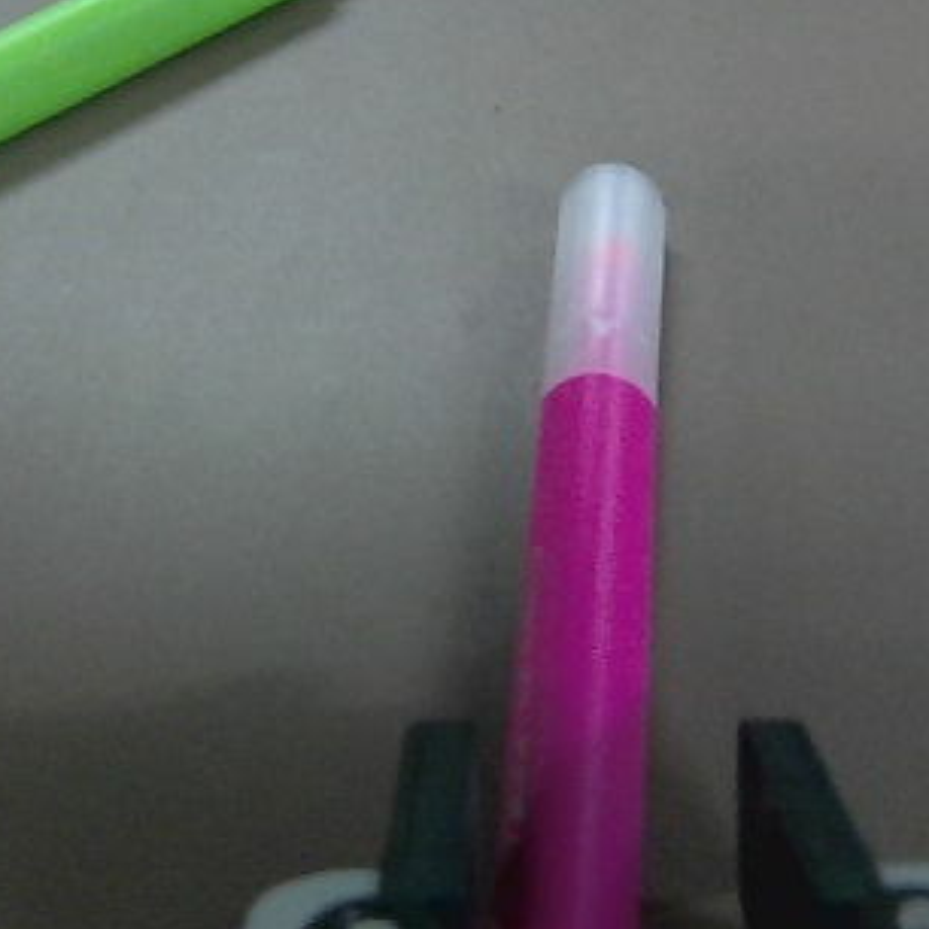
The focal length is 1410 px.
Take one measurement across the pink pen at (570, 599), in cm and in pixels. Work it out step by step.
True span: about 1.5 cm
Opposite edges: (526, 595), (650, 608)
Span in pixels = sqrt((650 - 526)^2 + (608 - 595)^2) = 125 px
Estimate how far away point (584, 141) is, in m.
0.224
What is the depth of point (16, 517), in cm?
19.0
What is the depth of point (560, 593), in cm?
16.7
